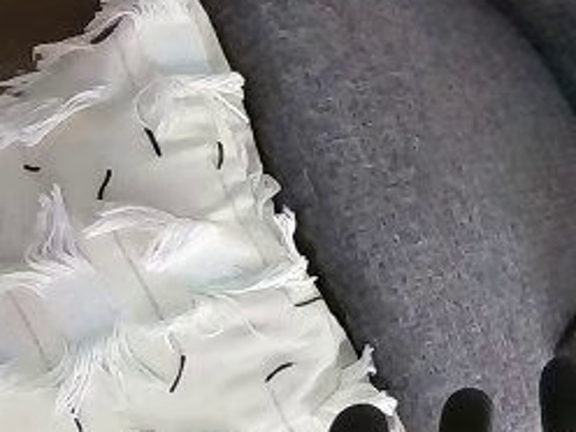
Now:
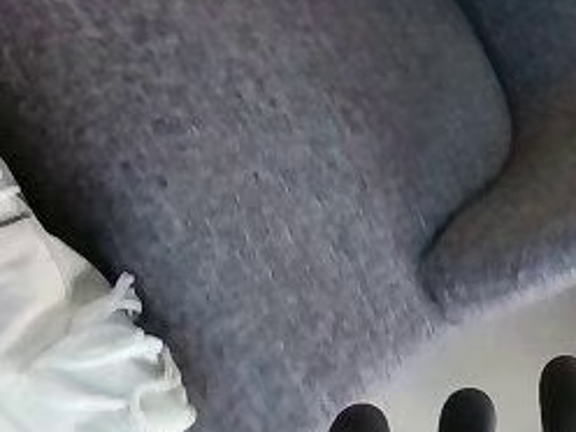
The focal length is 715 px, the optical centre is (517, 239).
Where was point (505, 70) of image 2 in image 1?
out of view
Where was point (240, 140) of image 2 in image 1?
[450, 248]
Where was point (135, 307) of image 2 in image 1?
[373, 371]
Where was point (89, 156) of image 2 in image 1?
[355, 255]
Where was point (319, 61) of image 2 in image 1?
[497, 184]
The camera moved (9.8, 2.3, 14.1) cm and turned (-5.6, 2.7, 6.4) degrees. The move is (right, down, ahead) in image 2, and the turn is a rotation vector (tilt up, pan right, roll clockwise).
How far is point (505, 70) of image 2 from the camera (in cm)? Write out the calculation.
In image 1: out of view, so can't triangulate
Depth by eye ~ 90.5 cm
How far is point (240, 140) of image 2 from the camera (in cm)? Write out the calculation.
In image 1: (450, 248)
Lens distortion: small
Without the rotation = (450, 248) rotated by (5.6, -2.7, -6.4) degrees = (413, 187)
Shift in x = 413 - 240 = 173 px
Pixels from centre = 413 - 517 = -104 px
Depth = (focal length * move right - pixels from centre * move ahead) / shift = (715 * 9.8 - (-104) * 14.1) / 173 = (7007 - (-1466.4)) / 173 = 8473.4 / 173 = 49.0 cm
